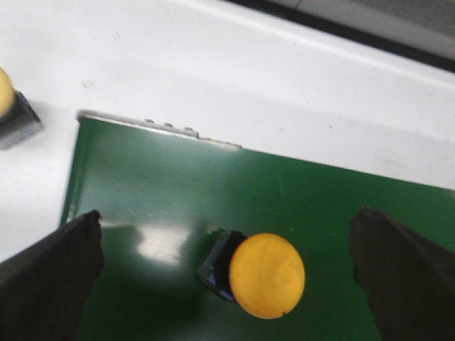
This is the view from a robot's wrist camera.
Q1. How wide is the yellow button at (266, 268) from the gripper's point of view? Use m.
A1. Around 0.035 m, I'd say.

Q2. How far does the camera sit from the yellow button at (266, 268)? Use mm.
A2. About 161 mm.

